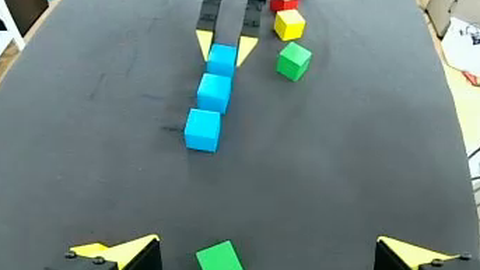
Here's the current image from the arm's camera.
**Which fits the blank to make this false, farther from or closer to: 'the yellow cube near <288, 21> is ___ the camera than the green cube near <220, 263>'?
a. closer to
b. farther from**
a

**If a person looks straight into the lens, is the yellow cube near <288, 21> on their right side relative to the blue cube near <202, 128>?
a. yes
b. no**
b

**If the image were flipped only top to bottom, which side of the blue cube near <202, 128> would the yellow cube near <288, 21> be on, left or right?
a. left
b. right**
b

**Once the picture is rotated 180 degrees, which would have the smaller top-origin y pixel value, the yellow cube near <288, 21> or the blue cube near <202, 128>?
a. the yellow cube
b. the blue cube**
b

